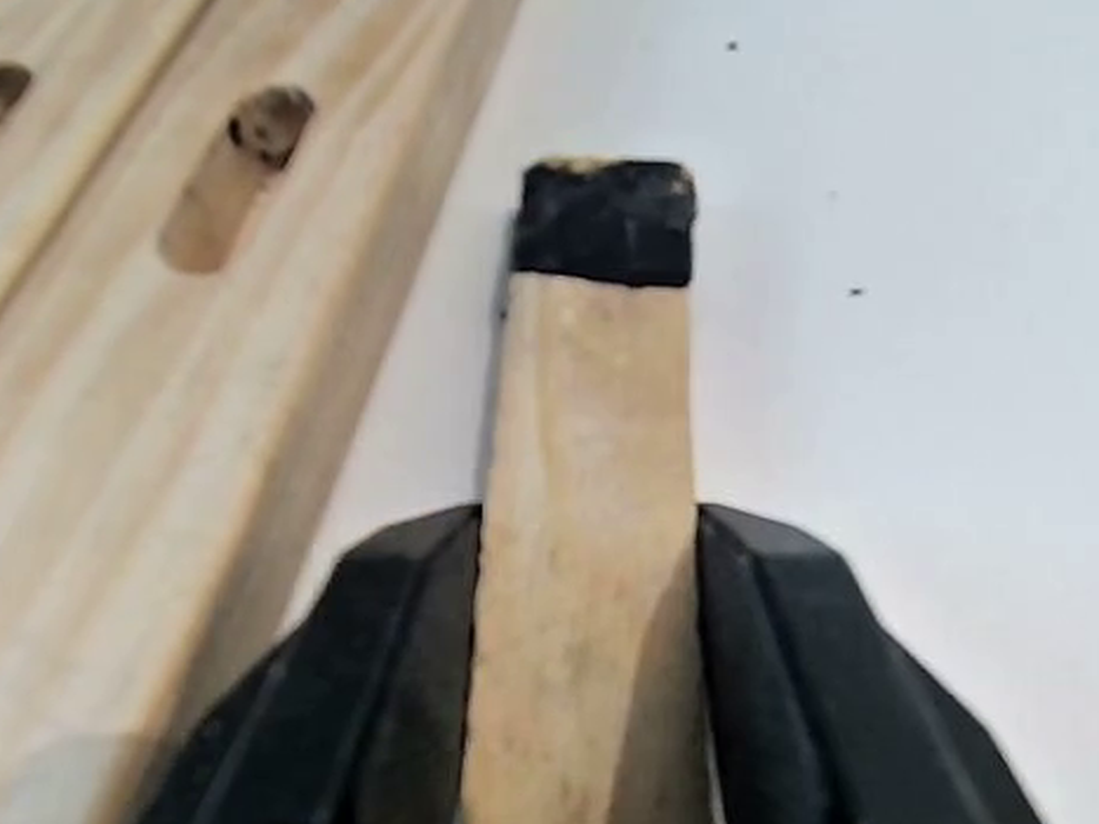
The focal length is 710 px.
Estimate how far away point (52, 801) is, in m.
0.07
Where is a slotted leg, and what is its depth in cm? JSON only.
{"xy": [158, 373], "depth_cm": 9.0}
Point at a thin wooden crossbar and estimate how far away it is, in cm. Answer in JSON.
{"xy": [594, 446], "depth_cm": 9.6}
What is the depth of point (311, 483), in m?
0.10
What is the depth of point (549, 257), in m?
0.11
